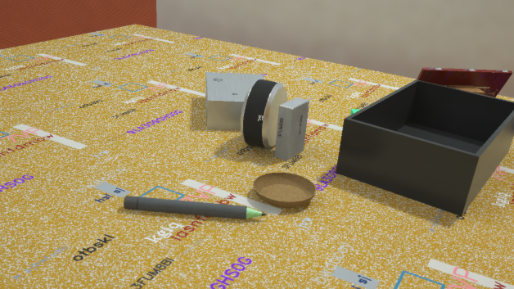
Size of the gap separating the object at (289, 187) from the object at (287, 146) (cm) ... 5.8
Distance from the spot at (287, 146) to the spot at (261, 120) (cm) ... 4.5
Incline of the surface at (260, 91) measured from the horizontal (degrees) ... 31
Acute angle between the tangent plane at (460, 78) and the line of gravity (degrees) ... 28
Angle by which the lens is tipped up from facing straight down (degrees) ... 67
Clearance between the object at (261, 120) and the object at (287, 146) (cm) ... 1.0
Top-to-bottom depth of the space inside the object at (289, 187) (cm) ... 1.1
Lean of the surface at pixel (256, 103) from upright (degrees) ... 35
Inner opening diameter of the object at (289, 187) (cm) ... 6.6
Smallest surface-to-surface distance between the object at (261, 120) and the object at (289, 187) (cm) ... 6.8
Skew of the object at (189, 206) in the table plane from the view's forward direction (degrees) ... 88
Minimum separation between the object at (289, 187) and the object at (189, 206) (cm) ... 2.1
